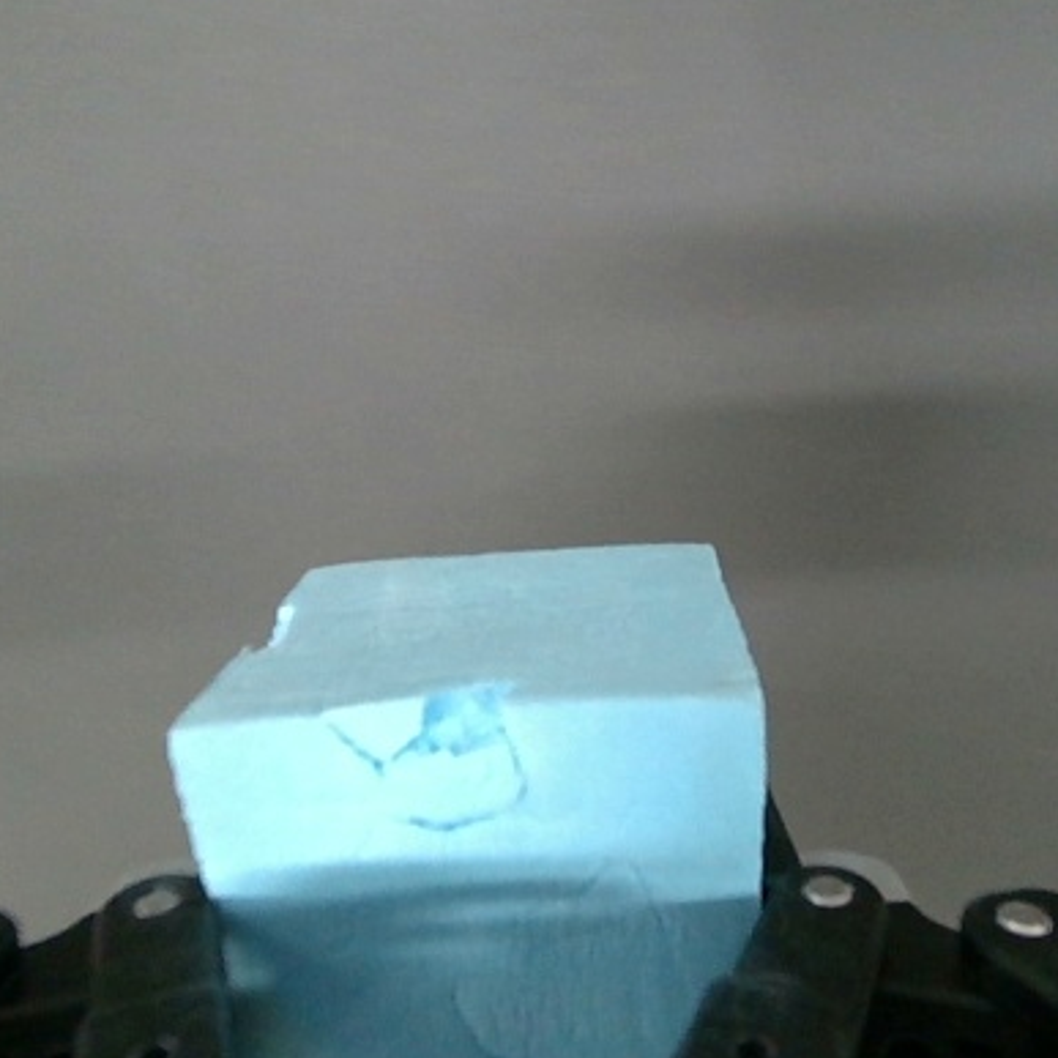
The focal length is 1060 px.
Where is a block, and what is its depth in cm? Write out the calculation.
Pixel: (477, 791)
Endpoints: (190, 833), (761, 808)
Size in pixels = √((761 - 190)² + (833 - 808)²) = 572 px
Real size ≈ 6.1 cm
Depth = focal length × real size / size in pixels = 1060 × 6.1 / 572 = 11.3 cm
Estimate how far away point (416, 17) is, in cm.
33.4
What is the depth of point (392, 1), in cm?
33.3
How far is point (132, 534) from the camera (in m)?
0.40
